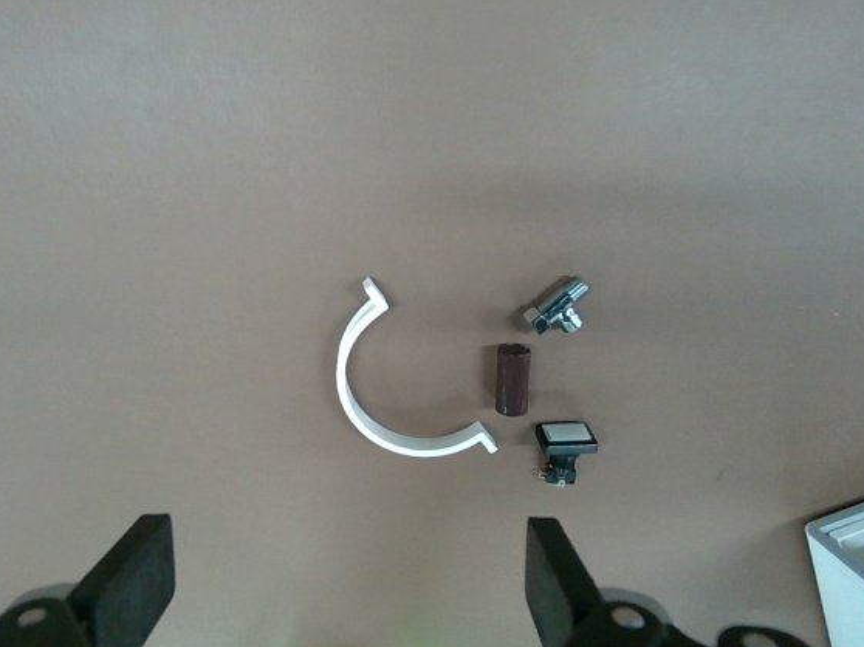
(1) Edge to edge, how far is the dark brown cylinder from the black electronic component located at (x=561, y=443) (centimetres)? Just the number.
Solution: 3
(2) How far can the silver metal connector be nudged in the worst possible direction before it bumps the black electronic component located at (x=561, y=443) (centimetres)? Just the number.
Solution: 9
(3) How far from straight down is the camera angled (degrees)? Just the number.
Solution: 19
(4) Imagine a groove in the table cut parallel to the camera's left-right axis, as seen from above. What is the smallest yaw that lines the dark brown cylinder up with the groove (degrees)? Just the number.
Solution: 88
